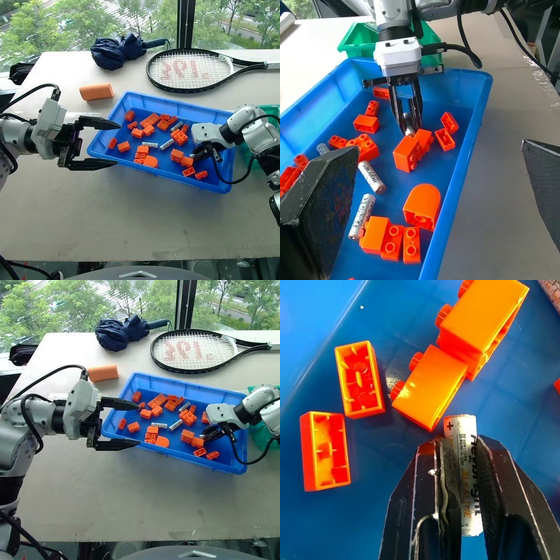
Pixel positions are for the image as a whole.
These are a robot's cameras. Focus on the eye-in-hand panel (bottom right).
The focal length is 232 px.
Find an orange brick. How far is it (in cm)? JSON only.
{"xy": [425, 394], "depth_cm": 10.0}
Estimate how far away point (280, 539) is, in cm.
10.9
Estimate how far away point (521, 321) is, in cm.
12.6
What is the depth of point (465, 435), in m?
0.10
